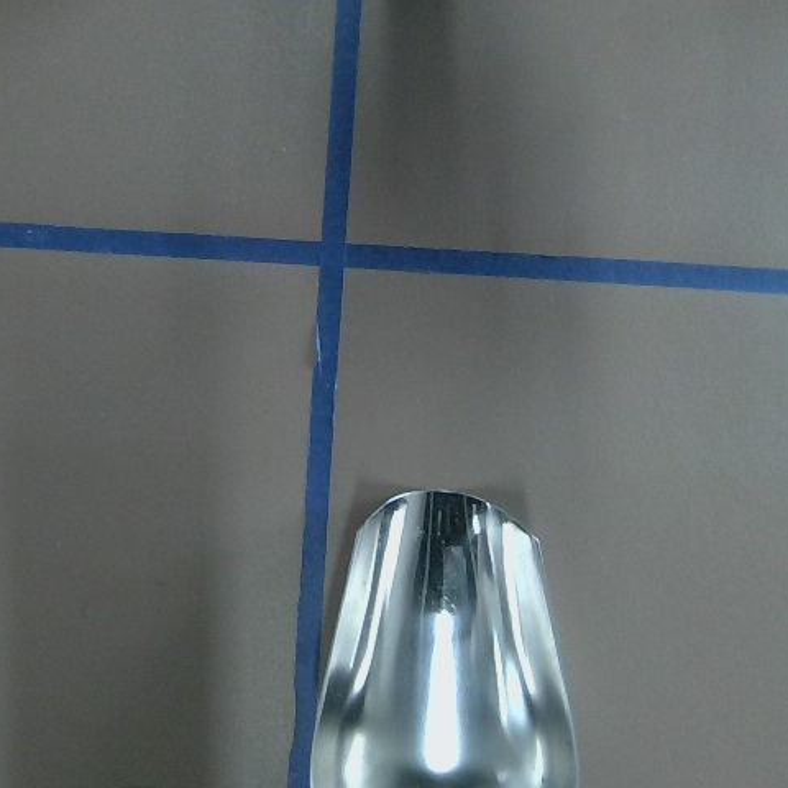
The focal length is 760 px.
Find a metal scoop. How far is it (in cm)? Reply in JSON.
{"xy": [448, 657], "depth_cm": 29.3}
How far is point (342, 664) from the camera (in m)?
0.301
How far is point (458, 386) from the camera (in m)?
0.311
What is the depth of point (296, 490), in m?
0.312
